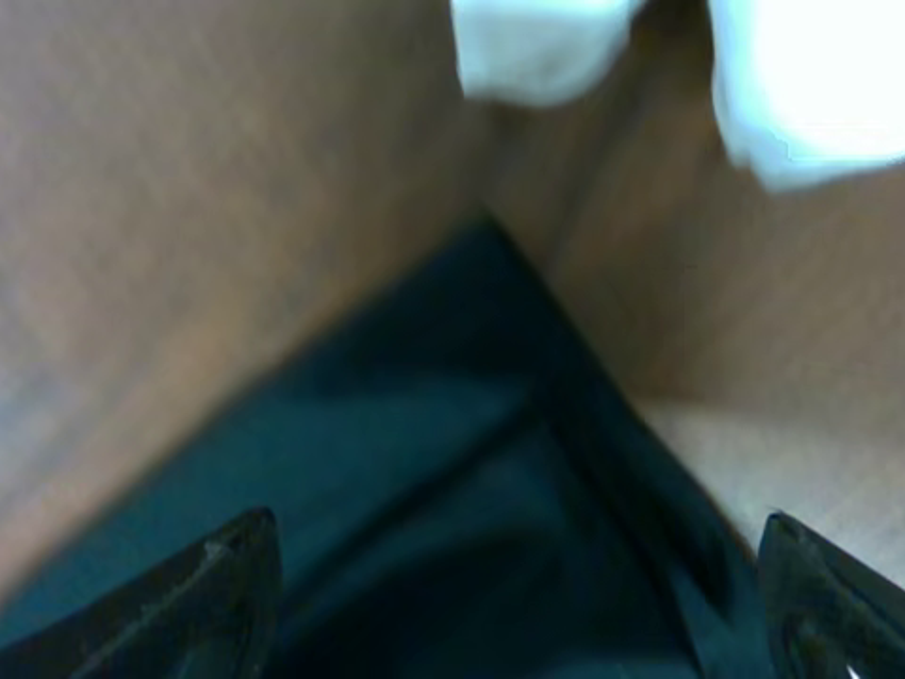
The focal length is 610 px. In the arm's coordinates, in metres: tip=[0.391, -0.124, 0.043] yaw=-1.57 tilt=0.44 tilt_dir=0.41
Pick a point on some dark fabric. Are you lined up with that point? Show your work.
Dark fabric: at (510, 547)
Where the gripper would land: (560, 477)
Offset right in the image ≈ -0.012 m
Offset up in the image ≈ -0.018 m
Image right, in the arm's axes = (cos(yaw), sin(yaw)) = (cos(-1.57), sin(-1.57)) = (0.001, -1.000)
Image up, in the arm's axes = (-sin(yaw), cos(yaw)) = (1.000, 0.001)
Move = offset right * image right + offset up * image up = -0.012 * (0.001, -1.000) + (-0.018) * (1.000, 0.001) = (-0.018, 0.012) m
New position = tip + move = (0.391, -0.124) + (-0.018, 0.012) = (0.373, -0.112) m
Length of the move = sqrt((-0.018)^2 + 0.012^2) = 0.022 m
Lined up (within 0.02 m)? 0.022 >= 0.02, so no
